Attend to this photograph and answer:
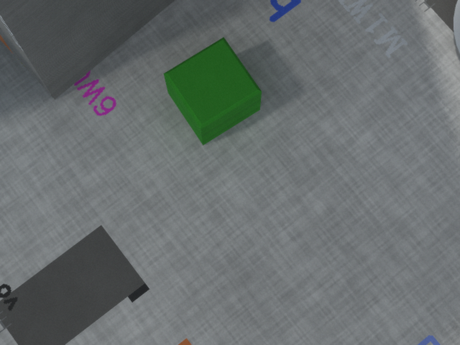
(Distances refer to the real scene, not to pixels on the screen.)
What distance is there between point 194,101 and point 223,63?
0.023m

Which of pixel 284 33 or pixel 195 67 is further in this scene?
pixel 284 33

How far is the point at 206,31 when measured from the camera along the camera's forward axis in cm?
42.3

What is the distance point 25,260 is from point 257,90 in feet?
0.441

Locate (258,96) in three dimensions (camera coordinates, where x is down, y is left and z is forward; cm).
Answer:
(-3.5, -1.3, 39.0)

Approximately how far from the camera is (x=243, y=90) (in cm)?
38.4

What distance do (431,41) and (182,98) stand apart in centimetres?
13.2

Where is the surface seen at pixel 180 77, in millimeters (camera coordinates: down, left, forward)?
(-44, 23, 386)

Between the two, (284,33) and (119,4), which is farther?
(284,33)

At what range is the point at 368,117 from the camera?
1.350 ft

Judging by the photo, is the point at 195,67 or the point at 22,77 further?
the point at 22,77

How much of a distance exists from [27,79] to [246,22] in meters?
0.112

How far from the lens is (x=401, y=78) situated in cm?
41.6

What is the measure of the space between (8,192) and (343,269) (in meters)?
0.163

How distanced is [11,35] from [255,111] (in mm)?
123

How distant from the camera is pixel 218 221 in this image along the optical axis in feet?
1.311

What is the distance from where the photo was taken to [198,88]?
0.384 meters

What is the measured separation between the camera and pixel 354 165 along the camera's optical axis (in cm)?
40.6

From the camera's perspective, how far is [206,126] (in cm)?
38.2

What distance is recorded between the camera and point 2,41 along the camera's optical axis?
417mm

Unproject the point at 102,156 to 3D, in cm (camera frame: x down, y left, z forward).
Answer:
(-0.8, 6.2, 40.8)
